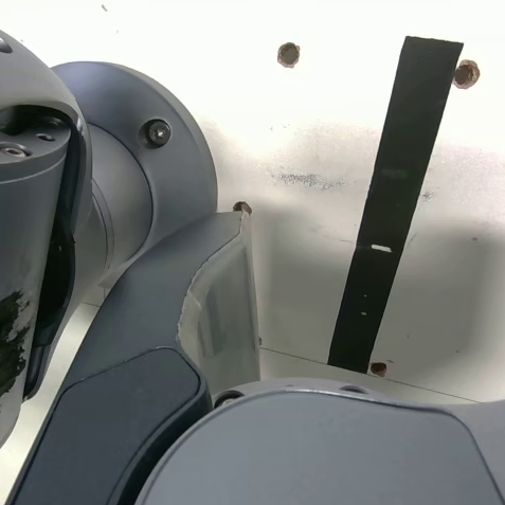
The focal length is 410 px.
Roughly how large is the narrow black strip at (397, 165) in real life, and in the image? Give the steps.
Physical size: about 14.8 cm
Edges: (340, 366), (434, 40)
Size in the image = sqrt((434 - 340)^2 + (366 - 40)^2) = 339 px
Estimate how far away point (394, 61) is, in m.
0.150
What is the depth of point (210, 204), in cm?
18.0
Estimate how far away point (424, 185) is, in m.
0.165
